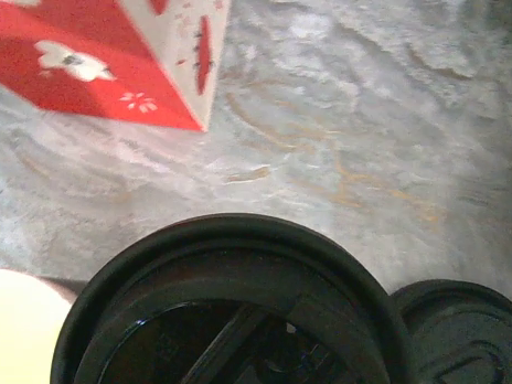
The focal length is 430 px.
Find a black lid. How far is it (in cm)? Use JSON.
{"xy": [230, 383], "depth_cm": 8.8}
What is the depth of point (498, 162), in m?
0.23
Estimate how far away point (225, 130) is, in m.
0.25
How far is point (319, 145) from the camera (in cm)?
24.6
